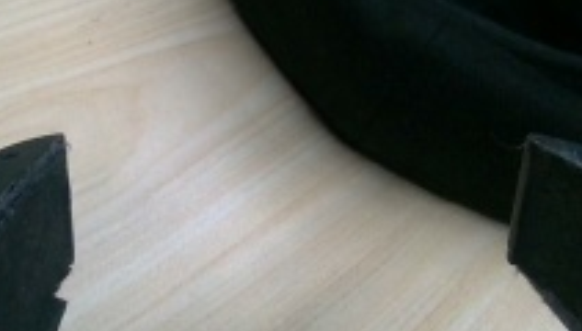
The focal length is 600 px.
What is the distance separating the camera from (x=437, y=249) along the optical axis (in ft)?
0.610

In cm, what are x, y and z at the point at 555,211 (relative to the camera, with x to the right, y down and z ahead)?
(3.8, 0.6, 9.0)

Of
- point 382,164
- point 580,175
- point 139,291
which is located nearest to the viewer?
point 580,175

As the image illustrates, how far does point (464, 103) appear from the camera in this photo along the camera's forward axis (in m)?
0.169

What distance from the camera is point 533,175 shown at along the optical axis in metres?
0.094

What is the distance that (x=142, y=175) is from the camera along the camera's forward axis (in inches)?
6.86

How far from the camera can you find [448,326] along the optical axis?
0.565 ft

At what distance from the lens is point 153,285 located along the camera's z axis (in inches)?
6.17

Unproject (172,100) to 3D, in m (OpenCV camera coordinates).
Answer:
(-0.039, -0.021, 0.193)

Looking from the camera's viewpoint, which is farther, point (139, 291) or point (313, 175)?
point (313, 175)

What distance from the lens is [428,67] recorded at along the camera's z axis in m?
0.168

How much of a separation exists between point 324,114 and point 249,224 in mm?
49

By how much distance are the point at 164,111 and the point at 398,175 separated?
0.257ft

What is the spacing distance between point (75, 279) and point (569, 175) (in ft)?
0.387

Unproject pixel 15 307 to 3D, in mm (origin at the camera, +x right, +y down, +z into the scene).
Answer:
(-36, 19, 76)

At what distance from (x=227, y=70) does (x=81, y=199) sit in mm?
70

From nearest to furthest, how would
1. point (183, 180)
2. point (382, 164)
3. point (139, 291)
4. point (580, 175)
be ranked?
1. point (580, 175)
2. point (139, 291)
3. point (183, 180)
4. point (382, 164)

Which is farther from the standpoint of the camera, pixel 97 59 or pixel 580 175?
pixel 97 59

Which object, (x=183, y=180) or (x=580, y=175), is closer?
(x=580, y=175)

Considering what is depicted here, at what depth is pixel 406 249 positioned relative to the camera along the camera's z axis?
0.601ft

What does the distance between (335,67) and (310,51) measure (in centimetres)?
1.2

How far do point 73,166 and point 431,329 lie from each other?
0.111 metres

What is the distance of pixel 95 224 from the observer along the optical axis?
0.162m
